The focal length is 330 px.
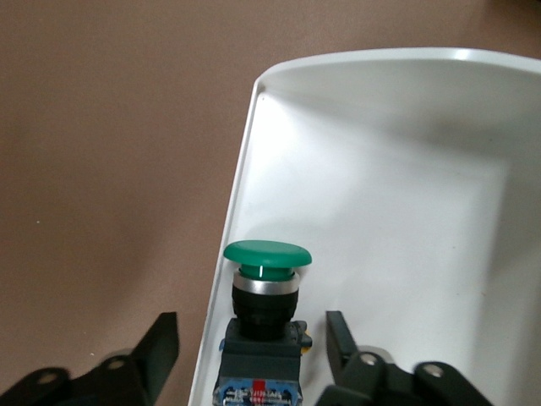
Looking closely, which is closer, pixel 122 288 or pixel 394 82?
pixel 394 82

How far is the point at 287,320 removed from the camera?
152 mm

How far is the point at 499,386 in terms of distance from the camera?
0.542ft

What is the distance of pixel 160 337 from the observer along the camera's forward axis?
0.131 m

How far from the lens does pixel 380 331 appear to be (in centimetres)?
19.6

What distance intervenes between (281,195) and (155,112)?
12.9cm

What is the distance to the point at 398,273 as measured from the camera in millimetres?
195

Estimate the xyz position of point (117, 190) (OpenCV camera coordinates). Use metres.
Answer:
(-0.118, -0.010, 0.250)

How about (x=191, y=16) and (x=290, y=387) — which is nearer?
(x=290, y=387)

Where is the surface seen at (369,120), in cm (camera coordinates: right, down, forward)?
(5.5, -4.7, 18.3)

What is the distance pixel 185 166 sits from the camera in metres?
0.250

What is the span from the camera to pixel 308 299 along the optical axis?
19.4 centimetres

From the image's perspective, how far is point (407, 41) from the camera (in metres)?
0.251

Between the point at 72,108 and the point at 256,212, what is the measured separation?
17.5 centimetres

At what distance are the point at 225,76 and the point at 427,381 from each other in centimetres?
23.2

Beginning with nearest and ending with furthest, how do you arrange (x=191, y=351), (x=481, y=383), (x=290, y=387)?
(x=290, y=387), (x=481, y=383), (x=191, y=351)

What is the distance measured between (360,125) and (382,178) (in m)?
0.033

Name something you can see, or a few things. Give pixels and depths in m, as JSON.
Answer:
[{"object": "button", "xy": [264, 326], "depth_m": 0.146}, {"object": "open drawer", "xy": [407, 195], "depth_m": 0.192}]
